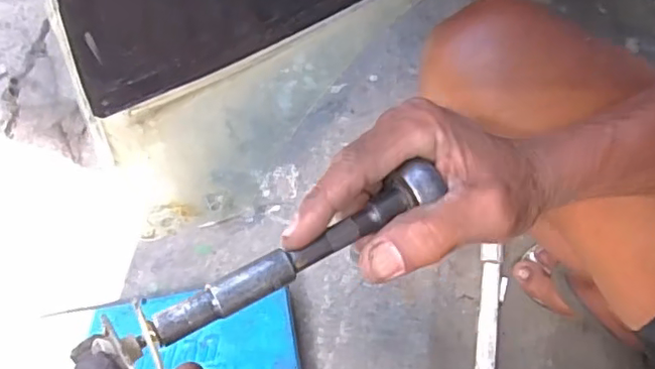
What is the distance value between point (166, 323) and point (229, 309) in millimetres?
26

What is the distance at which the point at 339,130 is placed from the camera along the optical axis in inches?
30.30

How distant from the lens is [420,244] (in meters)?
0.259

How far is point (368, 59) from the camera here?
0.816 m

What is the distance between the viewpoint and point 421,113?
0.282 metres

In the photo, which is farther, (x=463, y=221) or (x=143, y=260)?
(x=143, y=260)

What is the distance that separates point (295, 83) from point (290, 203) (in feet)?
0.574

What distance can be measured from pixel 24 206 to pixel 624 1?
33.35 inches

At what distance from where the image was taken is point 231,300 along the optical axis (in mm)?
254

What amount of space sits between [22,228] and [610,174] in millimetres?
674

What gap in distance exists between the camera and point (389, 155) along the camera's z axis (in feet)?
0.889

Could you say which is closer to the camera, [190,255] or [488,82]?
[488,82]

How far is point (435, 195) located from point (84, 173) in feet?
1.958

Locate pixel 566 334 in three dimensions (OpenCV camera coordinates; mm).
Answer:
(268, 167, 660)

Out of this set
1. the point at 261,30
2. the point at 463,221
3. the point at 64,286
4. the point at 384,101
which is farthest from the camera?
the point at 384,101

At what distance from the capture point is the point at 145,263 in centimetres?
70.4

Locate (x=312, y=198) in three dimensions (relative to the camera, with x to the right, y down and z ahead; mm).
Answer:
(-7, 6, 265)

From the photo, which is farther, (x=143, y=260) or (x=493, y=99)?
(x=143, y=260)

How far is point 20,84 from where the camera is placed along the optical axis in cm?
81.9

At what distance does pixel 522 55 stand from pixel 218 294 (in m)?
0.253

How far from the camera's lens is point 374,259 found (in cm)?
26.4

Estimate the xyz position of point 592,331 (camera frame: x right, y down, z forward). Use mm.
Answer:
(293, 162, 654)

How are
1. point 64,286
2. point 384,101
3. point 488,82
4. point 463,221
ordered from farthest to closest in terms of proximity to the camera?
1. point 384,101
2. point 64,286
3. point 488,82
4. point 463,221
